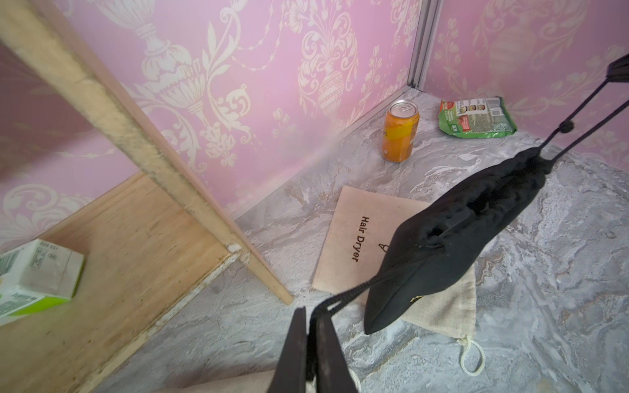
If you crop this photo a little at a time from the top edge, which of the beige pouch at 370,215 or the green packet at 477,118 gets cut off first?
The green packet.
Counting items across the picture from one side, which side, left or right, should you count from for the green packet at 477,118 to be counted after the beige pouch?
Left.
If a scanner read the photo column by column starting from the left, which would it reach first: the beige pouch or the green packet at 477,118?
The beige pouch.
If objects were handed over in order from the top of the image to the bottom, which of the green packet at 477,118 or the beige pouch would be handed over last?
The beige pouch.
